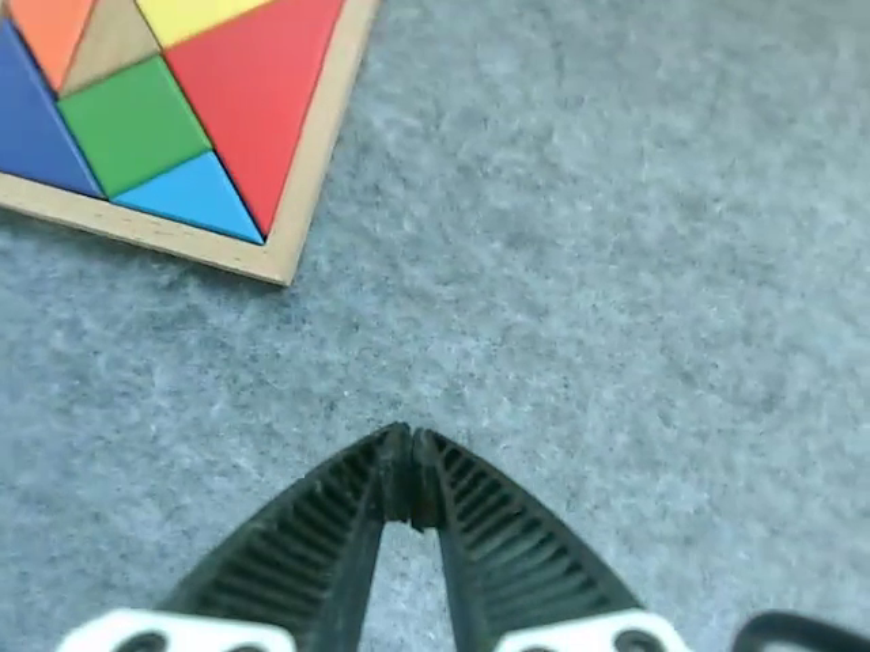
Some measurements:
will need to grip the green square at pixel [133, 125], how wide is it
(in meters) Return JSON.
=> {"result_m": 0.034}
